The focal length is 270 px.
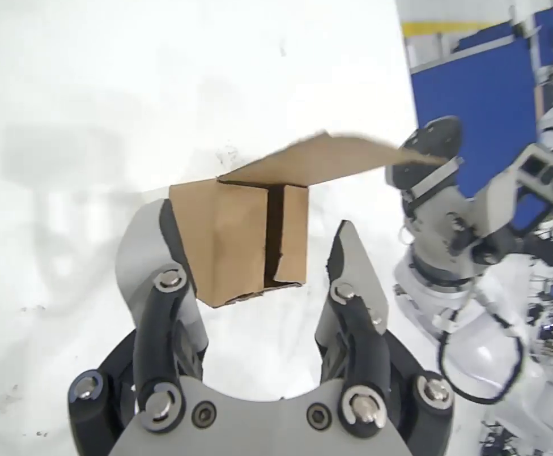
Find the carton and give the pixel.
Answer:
[241, 237]

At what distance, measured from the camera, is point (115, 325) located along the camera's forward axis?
196 millimetres

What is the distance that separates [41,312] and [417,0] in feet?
9.159

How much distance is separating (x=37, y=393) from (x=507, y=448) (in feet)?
21.852

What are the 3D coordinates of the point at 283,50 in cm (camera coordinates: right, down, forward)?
(0.7, -19.1, 28.6)

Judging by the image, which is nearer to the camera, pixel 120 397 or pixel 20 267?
pixel 120 397

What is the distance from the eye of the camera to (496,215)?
0.582ft

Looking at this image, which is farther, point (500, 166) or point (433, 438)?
point (500, 166)

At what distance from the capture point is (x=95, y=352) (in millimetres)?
187

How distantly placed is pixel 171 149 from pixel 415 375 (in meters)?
0.215

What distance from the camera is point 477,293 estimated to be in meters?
0.262

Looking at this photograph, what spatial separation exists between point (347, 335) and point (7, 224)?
20.2 centimetres

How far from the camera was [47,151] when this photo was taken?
6.34 inches

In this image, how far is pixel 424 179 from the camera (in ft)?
0.742

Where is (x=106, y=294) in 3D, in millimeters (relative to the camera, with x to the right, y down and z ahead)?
(-126, 49, 191)

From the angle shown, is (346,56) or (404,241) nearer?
(346,56)

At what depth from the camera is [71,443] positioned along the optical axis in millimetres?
178

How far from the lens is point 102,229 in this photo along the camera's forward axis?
18.6 cm
